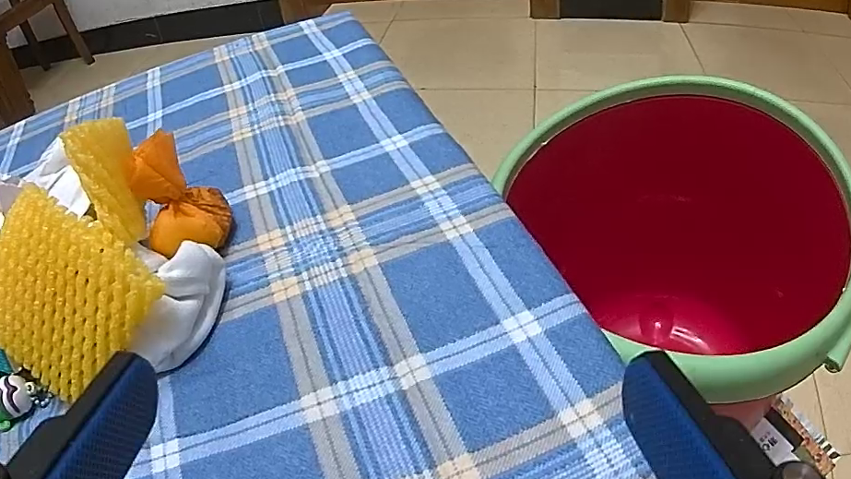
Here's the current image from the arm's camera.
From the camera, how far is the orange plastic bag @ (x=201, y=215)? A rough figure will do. 27 cm
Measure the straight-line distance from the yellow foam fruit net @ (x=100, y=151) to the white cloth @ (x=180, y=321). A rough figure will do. 8 cm
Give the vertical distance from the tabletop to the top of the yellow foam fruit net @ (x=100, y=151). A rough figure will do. 9 cm
